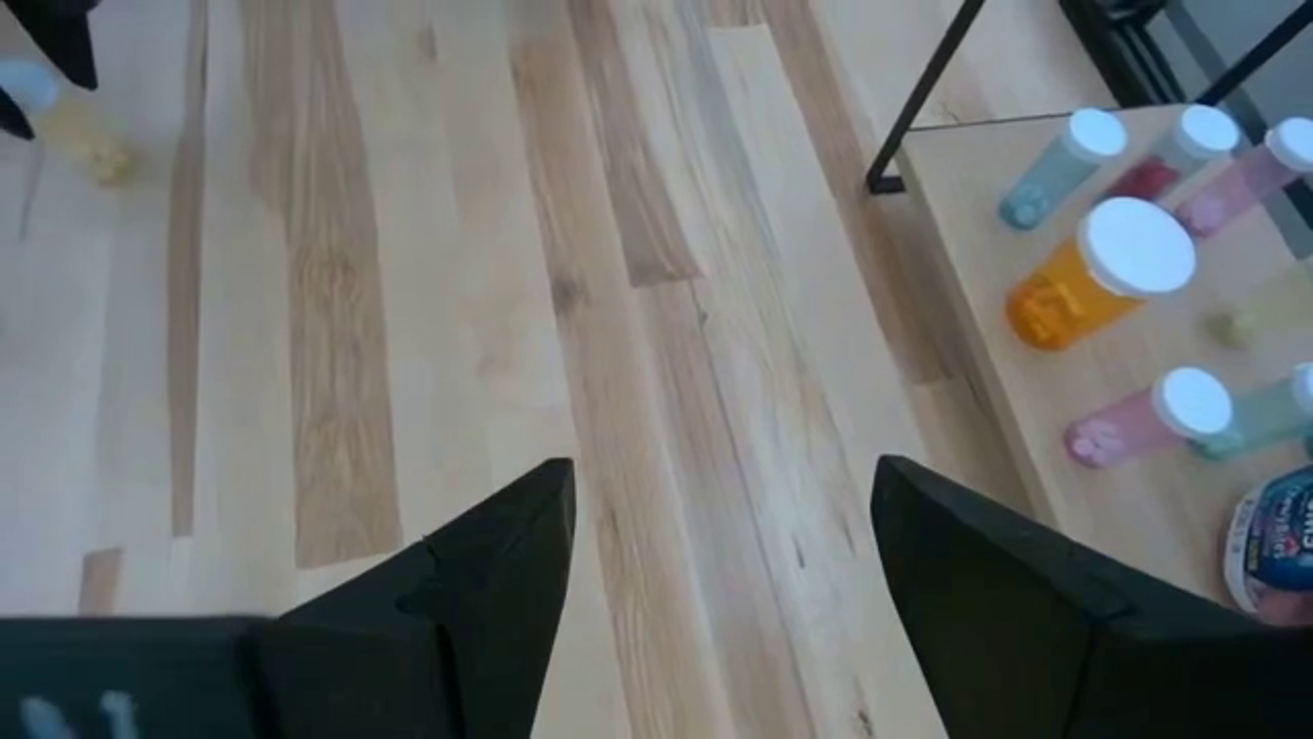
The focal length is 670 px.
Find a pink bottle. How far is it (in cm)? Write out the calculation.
Location: (1178, 411)
Opposite edges: (1138, 391), (1156, 448)
Size in pixels = sqrt((1156 - 1138)^2 + (448 - 391)^2) = 60 px
Real size: about 2.4 cm
Depth = focal length * real size / size in pixels = 670 * 2.4 / 60 = 26.8 cm
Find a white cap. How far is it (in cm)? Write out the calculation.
Location: (1137, 245)
Opposite edges: (1094, 208), (1174, 288)
Size in pixels = sqrt((1174 - 1094)^2 + (288 - 208)^2) = 113 px
Real size: about 4.4 cm
Depth = focal length * real size / size in pixels = 670 * 4.4 / 113 = 26.1 cm
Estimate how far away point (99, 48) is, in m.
0.398
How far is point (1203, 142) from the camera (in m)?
0.301
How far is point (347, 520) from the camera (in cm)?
30.7
